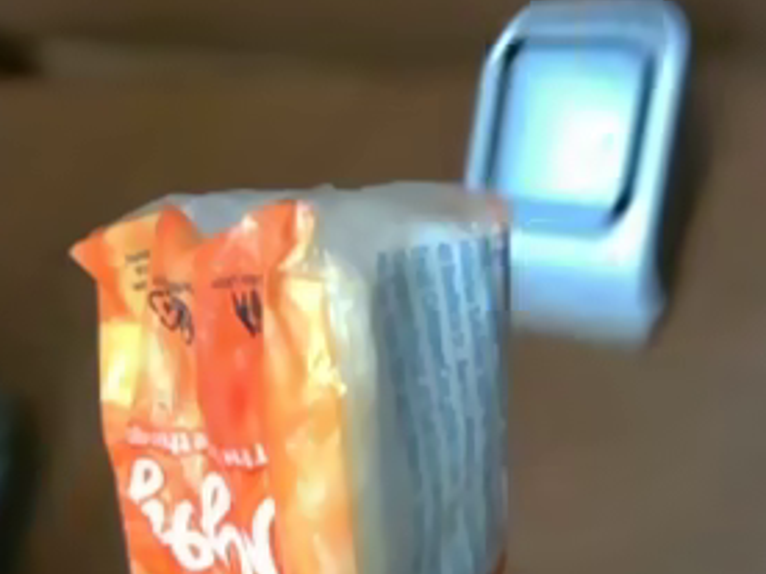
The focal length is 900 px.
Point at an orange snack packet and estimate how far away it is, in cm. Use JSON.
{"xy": [301, 309], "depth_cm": 7.9}
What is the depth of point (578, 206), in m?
0.38
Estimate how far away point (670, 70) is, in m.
0.36
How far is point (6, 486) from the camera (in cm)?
59.9
